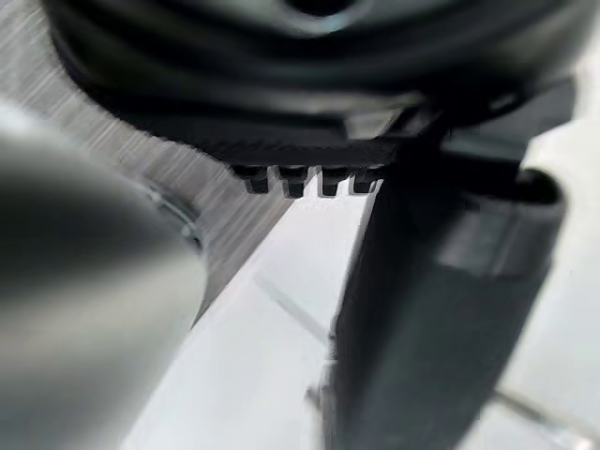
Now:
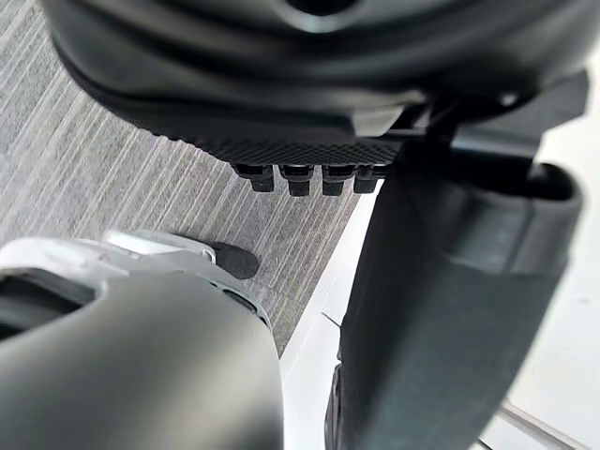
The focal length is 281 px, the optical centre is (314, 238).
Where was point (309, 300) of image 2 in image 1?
[243, 266]
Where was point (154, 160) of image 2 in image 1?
hidden
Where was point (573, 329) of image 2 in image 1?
hidden
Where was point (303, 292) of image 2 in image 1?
[237, 257]
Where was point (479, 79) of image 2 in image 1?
on the gripper
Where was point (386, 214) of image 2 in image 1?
on the gripper
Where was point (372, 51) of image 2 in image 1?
on the gripper
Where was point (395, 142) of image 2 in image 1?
on the gripper
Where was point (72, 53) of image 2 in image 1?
on the gripper
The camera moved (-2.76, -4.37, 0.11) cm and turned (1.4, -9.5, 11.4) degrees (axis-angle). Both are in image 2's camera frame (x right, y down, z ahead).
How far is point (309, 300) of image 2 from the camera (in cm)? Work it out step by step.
Same point in image 1: (243, 266)
Lens distortion: small
Without the rotation = (243, 266) rotated by (-1.4, 9.5, -11.4) degrees = (298, 281)
Parallax in y = 281 − 300 = -19 px
Pixels from centre = 281 − 238 = 43 px
Depth = (focal length × move down − pixels from centre × move ahead) ÷ parallax = (281 × (-4.37) − 43 × 0.11) ÷ (-19) = (-1227.97 − 4.73) ÷ (-19) = -1232.7 ÷ (-19) = 64.9 cm
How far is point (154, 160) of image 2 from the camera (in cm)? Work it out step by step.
Same point in image 1: hidden, so can't triangulate
Estimated depth ≈ 58.2 cm
